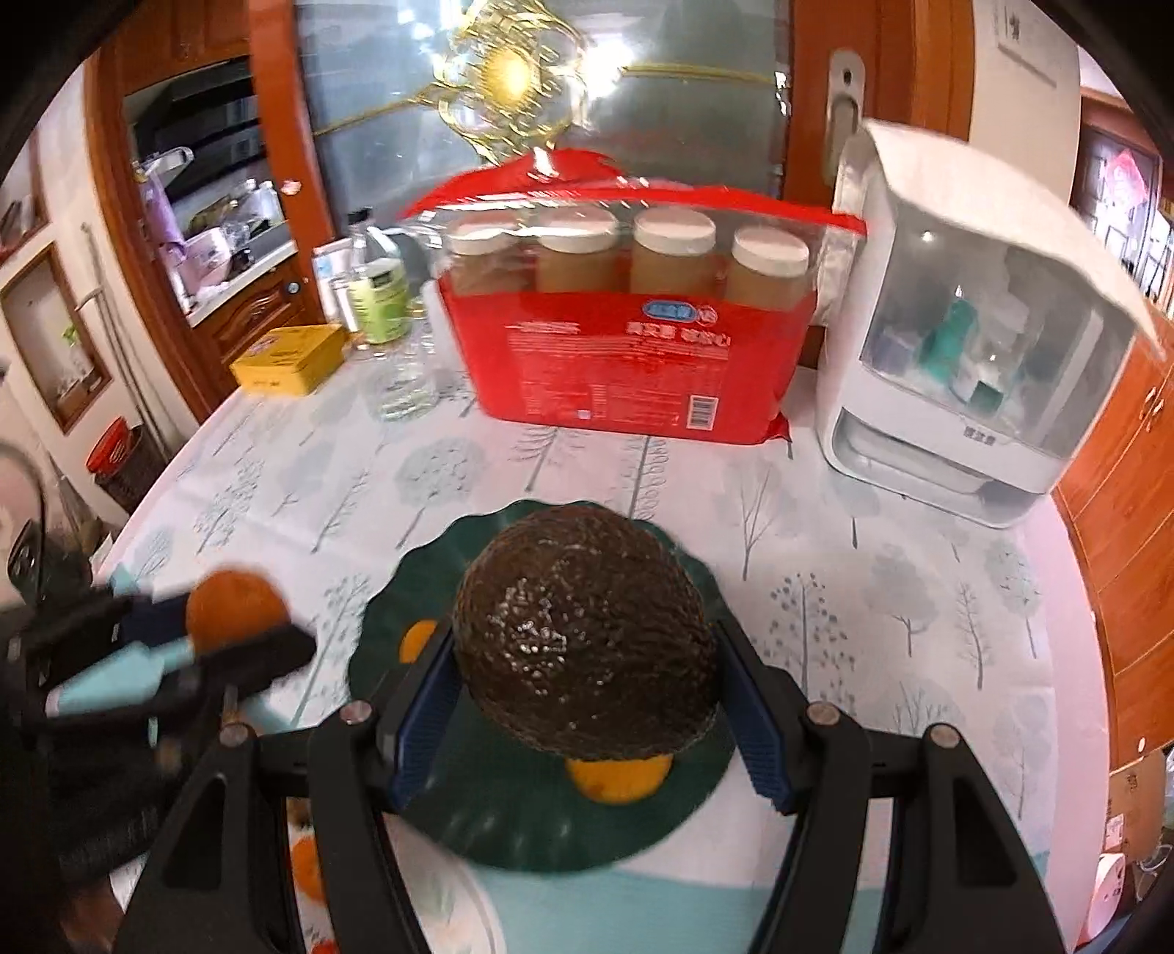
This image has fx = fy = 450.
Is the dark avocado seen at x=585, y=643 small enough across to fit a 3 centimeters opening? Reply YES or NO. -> NO
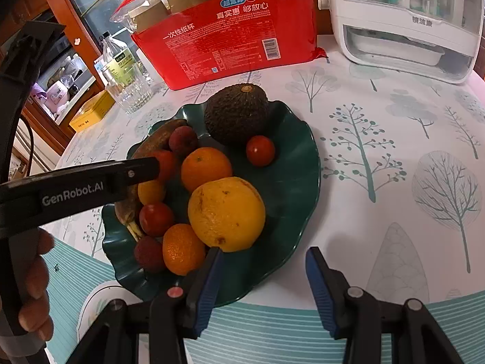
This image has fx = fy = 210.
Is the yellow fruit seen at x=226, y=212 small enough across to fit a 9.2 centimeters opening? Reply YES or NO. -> YES
